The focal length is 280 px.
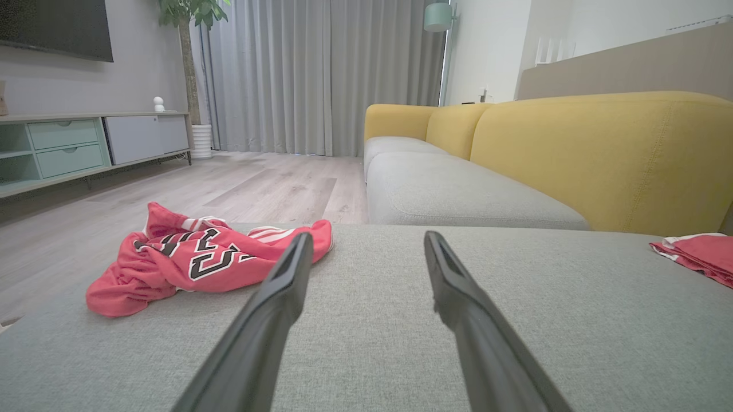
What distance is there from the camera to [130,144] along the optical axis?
196.1cm

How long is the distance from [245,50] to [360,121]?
163.4cm

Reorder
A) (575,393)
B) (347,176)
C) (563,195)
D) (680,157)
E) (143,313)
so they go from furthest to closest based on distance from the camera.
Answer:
(347,176)
(563,195)
(680,157)
(143,313)
(575,393)

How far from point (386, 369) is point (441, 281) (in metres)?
0.168

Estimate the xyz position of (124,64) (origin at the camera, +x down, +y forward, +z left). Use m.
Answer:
(-1.290, 2.252, 2.037)

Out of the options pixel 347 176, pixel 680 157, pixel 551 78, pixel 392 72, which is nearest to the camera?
pixel 680 157

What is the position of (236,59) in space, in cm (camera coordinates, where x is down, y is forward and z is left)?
(-196.0, 340.4, 161.3)

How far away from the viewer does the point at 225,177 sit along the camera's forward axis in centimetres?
236.2

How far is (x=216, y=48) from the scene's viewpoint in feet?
11.020

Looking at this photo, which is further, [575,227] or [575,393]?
[575,227]

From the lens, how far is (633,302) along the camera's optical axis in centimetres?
30.2

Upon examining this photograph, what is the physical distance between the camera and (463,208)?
0.733 metres

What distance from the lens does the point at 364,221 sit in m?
1.571

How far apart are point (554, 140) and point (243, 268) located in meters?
1.087

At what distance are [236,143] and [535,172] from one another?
3.671m

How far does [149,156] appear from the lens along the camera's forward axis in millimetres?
2163

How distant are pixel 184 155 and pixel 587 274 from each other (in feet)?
11.631

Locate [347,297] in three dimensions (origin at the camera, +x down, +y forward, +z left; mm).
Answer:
(84, 295, 20)

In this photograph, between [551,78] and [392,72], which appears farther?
[392,72]

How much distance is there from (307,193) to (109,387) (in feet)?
6.117

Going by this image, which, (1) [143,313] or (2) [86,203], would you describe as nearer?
(1) [143,313]

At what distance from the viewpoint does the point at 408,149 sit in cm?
179.8

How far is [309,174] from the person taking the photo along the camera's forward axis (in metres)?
2.609
